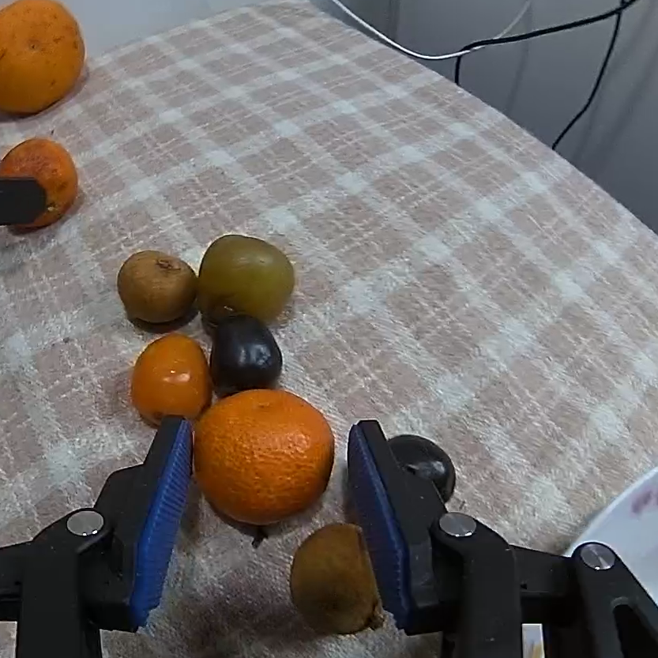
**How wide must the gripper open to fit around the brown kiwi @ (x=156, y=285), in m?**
0.027 meters.

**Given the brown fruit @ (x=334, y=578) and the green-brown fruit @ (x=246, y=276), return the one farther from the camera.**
The green-brown fruit.

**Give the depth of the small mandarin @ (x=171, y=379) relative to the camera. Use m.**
0.138 meters.

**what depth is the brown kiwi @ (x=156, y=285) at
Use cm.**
15.8 centimeters.

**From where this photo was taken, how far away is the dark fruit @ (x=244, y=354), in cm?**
14.0 centimeters.

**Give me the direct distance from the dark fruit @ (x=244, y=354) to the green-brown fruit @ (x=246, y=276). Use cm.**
2.5 centimeters.

